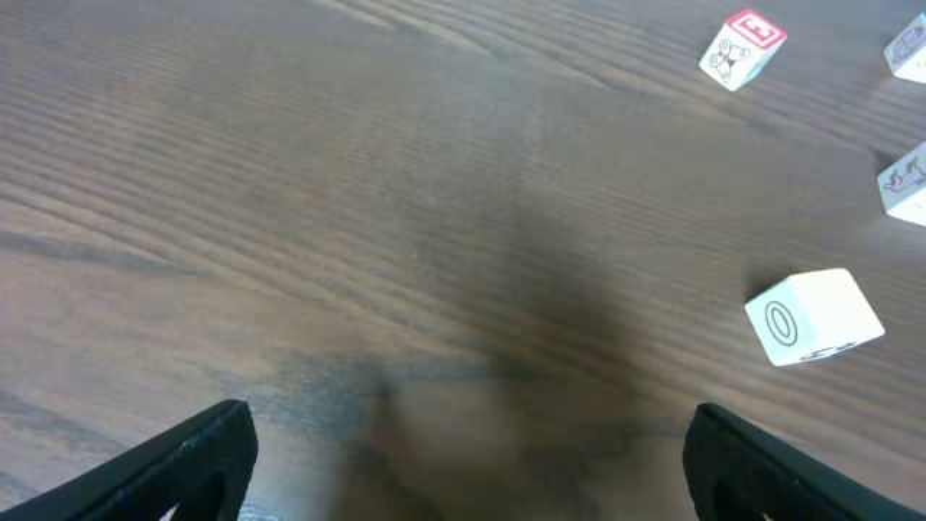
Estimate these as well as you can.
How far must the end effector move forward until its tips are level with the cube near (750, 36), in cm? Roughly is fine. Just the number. 23
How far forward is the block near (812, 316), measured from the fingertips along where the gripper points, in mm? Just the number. 85
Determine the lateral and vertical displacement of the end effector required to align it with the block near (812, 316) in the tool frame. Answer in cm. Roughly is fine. 14 right, then 3 down
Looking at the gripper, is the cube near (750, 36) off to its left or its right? right
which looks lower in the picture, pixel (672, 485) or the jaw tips pixel (672, 485)
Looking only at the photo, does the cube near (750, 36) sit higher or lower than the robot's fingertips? higher
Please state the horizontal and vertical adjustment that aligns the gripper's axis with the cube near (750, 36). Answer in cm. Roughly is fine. 17 right, then 7 up
